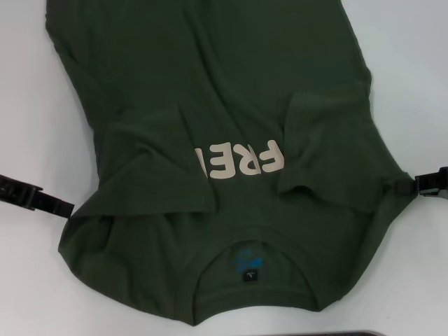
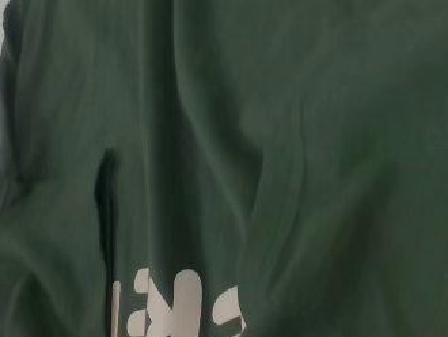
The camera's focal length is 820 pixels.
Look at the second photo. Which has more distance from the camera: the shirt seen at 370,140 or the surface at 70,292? The surface at 70,292 is deeper.
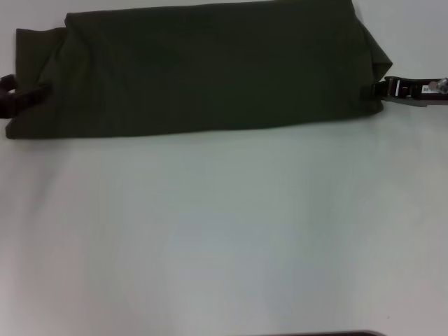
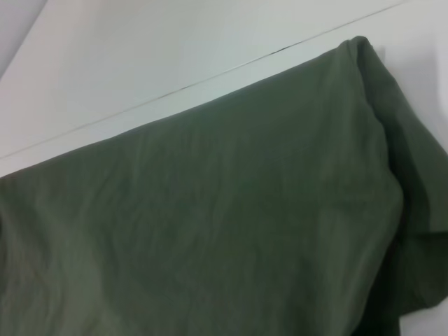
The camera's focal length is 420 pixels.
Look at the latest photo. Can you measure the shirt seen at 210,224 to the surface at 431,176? Looks like 149 mm.
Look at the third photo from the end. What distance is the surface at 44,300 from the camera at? The depth is 442 mm.
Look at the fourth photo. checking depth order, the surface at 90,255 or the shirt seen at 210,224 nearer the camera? Pretty sure it's the shirt seen at 210,224.
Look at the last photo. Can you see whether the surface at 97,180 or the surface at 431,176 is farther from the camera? The surface at 97,180 is the farther one.
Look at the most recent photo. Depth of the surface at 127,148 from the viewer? About 415 mm.
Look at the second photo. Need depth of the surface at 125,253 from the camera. The surface at 125,253 sits about 412 mm away.
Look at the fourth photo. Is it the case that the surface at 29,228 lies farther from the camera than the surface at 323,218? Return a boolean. true
